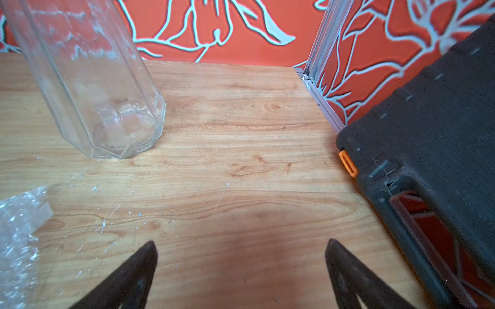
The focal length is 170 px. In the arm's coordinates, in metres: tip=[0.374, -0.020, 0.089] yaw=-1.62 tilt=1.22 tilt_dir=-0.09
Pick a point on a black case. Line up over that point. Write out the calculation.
Black case: at (420, 145)
Where the gripper would land: (233, 277)
Error right in the image ≈ 0.167 m
Error up in the image ≈ 0.090 m
Image right, in the arm's axes = (cos(yaw), sin(yaw)) = (cos(-1.62), sin(-1.62)) = (-0.049, -0.999)
Image up, in the arm's axes = (-sin(yaw), cos(yaw)) = (0.999, -0.049)
Move = error right · image right + error up · image up = 0.167 · (-0.049, -0.999) + 0.090 · (0.999, -0.049) = (0.082, -0.171) m
New position = tip + move = (0.374, -0.020) + (0.082, -0.171) = (0.456, -0.191) m
Length of the move = √(0.082² + (-0.171)²) = 0.190 m
Lined up to begin with (within 0.02 m)? 0.190 ≥ 0.02, so no
